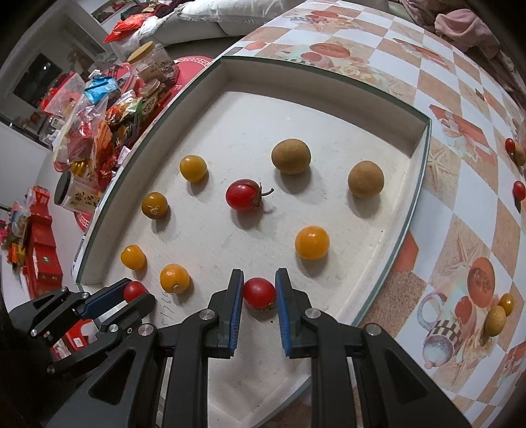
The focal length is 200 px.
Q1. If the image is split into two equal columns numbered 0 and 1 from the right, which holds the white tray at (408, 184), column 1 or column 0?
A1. column 0

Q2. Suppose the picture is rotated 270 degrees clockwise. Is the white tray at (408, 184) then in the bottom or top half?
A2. top

